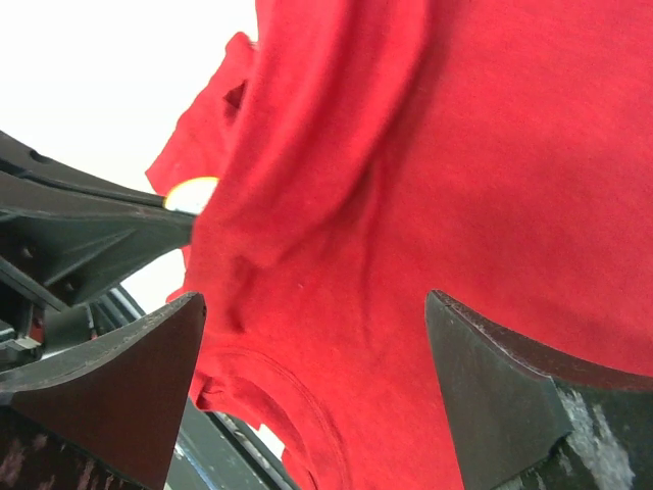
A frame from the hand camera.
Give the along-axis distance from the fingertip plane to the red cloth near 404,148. 4.3 inches or so.
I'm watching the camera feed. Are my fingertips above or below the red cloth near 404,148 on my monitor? The fingertips appear below the red cloth near 404,148 in the image.
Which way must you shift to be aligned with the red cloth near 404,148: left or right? The answer is right.
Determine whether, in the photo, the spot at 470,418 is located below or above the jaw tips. In the photo, the spot at 470,418 is below the jaw tips.
